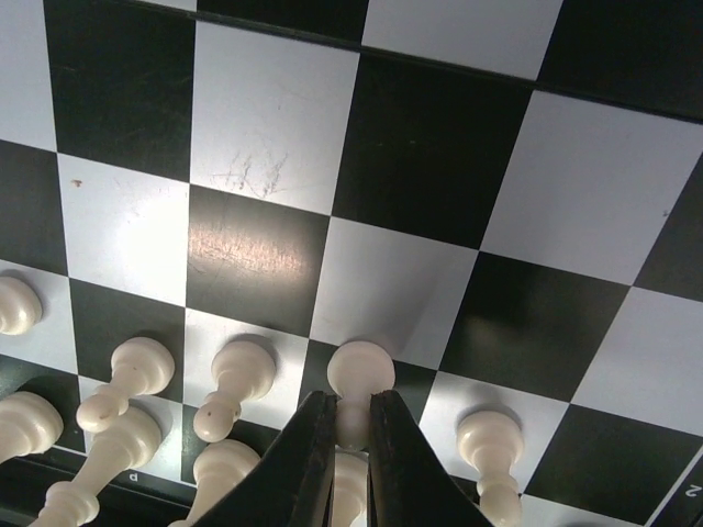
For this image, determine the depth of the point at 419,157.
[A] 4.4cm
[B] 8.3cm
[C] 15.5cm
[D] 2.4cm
[B] 8.3cm
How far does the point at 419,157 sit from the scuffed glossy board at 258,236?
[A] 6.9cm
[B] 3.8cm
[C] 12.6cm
[B] 3.8cm
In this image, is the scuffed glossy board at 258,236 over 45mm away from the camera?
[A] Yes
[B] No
[A] Yes
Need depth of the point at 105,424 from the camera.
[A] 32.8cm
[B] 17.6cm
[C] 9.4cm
[C] 9.4cm
